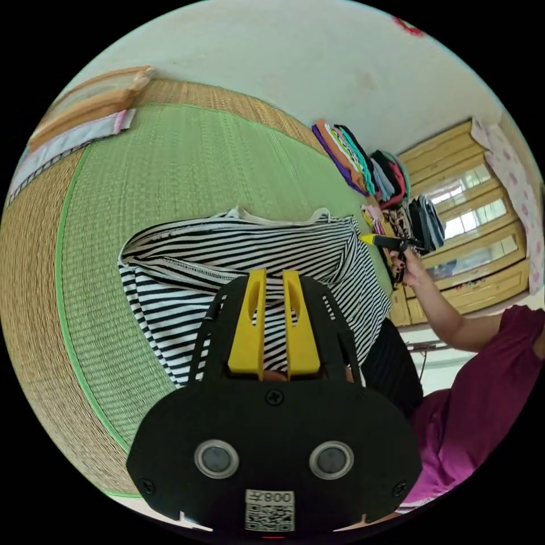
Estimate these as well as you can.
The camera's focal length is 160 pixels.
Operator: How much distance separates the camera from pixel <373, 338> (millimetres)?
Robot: Estimated at 523 millimetres.
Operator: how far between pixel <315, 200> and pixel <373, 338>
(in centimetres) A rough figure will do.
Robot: Looks like 59 centimetres.
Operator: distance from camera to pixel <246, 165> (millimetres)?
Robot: It's about 411 millimetres away.
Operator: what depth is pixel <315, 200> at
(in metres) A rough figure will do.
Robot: It's roughly 0.59 metres from the lens.
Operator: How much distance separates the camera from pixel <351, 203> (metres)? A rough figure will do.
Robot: Somewhere near 0.86 metres.
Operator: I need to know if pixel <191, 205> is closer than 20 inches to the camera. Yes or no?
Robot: Yes.
